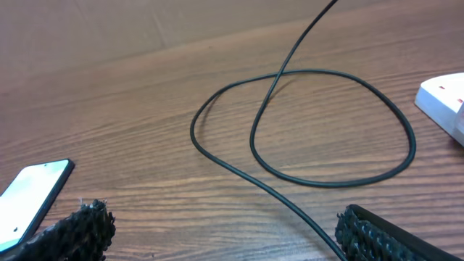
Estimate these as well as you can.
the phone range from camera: 268 millimetres
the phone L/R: left
